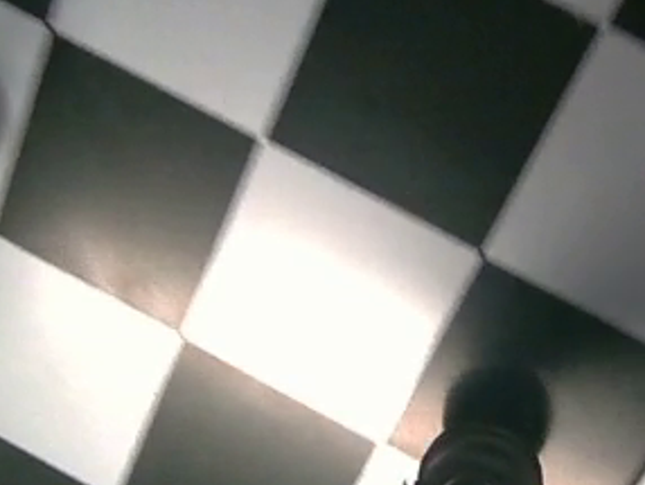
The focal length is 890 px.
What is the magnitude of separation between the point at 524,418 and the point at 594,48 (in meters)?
0.05

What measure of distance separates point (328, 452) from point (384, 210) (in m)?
0.04

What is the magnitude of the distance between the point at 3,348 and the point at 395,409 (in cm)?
6.0

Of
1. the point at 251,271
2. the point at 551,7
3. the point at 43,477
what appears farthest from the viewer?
the point at 43,477

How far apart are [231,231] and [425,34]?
0.121ft

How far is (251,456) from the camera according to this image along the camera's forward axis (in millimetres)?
130

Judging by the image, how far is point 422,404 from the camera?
0.12 m

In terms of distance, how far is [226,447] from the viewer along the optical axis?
13.1 centimetres

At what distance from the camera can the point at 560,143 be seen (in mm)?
103

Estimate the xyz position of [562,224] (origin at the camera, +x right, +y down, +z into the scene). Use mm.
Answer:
(29, -2, 105)

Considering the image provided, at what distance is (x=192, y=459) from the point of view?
5.23 inches

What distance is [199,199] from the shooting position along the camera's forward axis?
120 mm

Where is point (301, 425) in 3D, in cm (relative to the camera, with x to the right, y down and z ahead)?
(-0.3, 2.6, 12.5)

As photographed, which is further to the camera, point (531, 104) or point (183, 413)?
point (183, 413)

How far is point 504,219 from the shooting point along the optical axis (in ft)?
0.35

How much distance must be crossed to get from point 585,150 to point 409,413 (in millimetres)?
43

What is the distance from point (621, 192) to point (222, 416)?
0.211ft

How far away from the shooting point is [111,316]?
129mm

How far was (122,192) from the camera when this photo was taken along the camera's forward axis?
0.12 m

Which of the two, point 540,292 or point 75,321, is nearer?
point 540,292

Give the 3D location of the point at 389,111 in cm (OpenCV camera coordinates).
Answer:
(0.8, -1.6, 10.8)

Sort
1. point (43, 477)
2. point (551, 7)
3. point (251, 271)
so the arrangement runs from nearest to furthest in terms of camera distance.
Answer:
point (551, 7), point (251, 271), point (43, 477)
